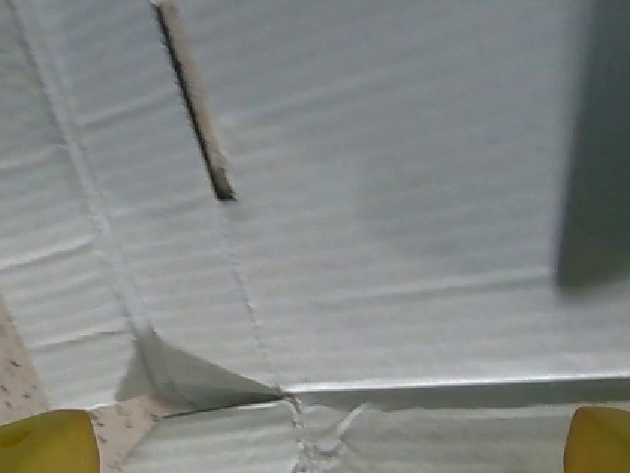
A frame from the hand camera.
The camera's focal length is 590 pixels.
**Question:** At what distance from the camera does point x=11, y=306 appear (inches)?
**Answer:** Approximately 6.2 inches.

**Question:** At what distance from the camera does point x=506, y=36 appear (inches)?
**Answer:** Approximately 3.5 inches.

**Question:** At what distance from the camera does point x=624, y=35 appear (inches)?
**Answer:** Approximately 3.3 inches.

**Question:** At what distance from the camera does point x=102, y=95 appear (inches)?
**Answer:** Approximately 4.9 inches.

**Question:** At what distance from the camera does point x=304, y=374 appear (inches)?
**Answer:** Approximately 5.0 inches.

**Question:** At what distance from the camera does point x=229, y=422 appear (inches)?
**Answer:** Approximately 5.4 inches.

